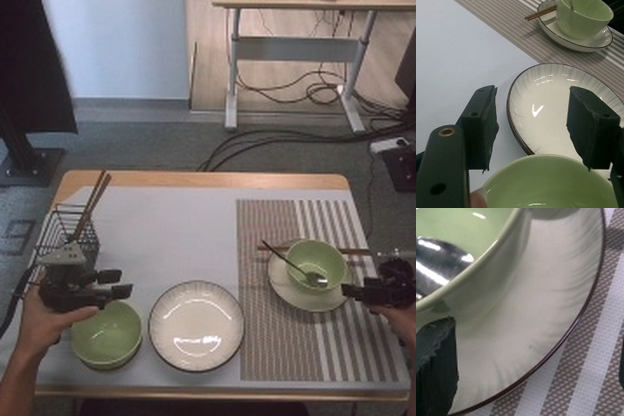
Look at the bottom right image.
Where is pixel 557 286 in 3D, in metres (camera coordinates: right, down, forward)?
(0.019, -0.013, 0.148)

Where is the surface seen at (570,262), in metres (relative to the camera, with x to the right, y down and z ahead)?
(0.026, -0.025, 0.149)

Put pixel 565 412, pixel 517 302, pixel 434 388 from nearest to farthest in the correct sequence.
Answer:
pixel 434 388
pixel 565 412
pixel 517 302

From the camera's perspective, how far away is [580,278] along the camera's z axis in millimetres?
137

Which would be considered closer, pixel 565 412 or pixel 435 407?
pixel 435 407

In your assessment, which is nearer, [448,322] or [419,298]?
[448,322]

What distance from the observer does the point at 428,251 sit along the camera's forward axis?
14.0 cm

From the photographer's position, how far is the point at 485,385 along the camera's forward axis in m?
0.125

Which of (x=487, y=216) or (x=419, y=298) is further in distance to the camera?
(x=487, y=216)

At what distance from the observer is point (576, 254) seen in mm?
148

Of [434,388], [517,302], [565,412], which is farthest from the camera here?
[517,302]

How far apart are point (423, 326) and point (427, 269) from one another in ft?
0.192

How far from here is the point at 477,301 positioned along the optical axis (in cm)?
9.8

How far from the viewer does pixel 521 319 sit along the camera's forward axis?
5.84 inches

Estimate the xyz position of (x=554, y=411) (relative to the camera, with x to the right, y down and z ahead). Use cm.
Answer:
(1.6, 4.6, 13.4)

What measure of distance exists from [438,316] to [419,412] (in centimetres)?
2.8

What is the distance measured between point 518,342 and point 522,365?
1.6cm

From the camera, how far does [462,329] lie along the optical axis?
153mm

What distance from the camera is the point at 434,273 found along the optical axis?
0.137 meters

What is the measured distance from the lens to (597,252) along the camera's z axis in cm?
12.9

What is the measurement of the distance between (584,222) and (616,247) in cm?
2.9

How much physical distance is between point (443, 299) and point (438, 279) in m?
0.048

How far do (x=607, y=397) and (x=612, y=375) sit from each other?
11mm
